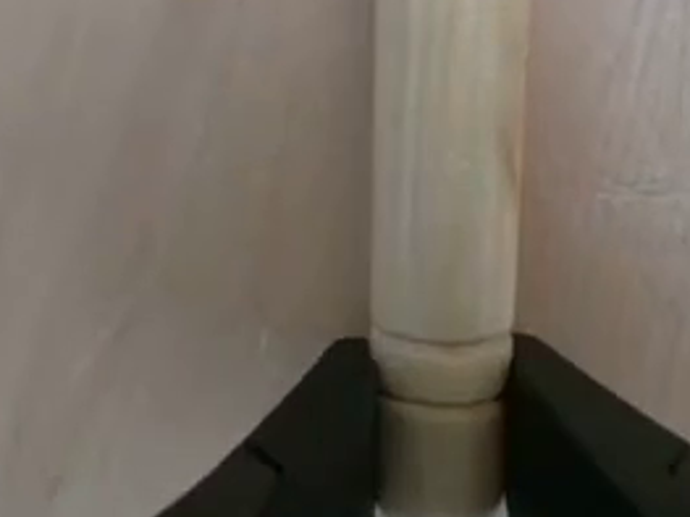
1. I'd like to know how much farther point column 190, row 423 is than point column 428, row 415 from where the camera is. Use centimetres. Answer in a sentence.
With point column 428, row 415 set to zero depth, point column 190, row 423 sits at 2.3 centimetres.
2. Estimate how far from the lens point column 617, row 371 is. Use centimetres. Answer in a sentence.
Point column 617, row 371 is at a depth of 11.0 centimetres.
3. Work out how far point column 379, row 227 is from the camera's viewpoint. Use centimetres. Answer in a sentence.
The range from the camera to point column 379, row 227 is 9.5 centimetres.
4. From this vantage point, how far off is point column 326, row 326 (centimetres)? Answer in a sentence.
From the lens, point column 326, row 326 is about 11.0 centimetres away.
5. Using depth, how far is point column 190, row 423 from point column 428, row 415 (centimetres)? Answer in a sentence.
Point column 190, row 423 and point column 428, row 415 sit about 3.8 centimetres from each other.
6. depth from camera for point column 305, row 198
Use centimetres. Answer in a sentence.
The depth of point column 305, row 198 is 10.7 centimetres.
